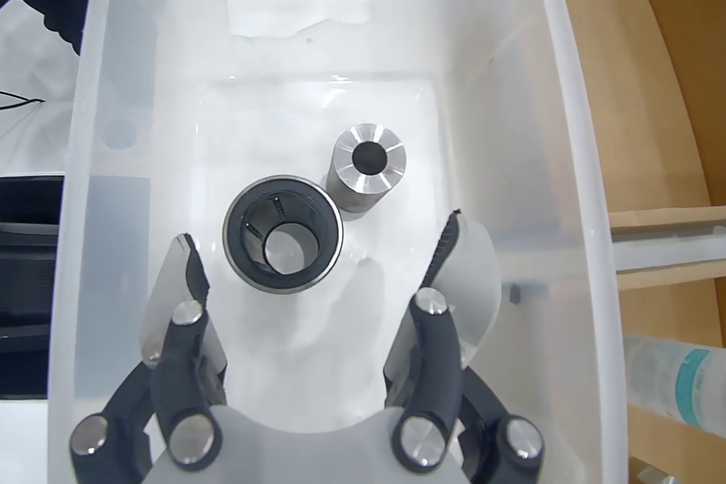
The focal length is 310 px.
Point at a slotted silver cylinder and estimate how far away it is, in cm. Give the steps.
Location: (367, 168)
Opposite edges: (338, 138), (386, 193)
Apparent span = √((386 - 338)² + (193 - 138)²) = 73 px
Actual span ≈ 3.7 cm
Distance = focal length · actual span / apparent span = 310 · 3.7 / 73 = 15.7 cm
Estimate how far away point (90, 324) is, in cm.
10.7
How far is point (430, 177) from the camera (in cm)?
20.8
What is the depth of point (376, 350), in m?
0.192
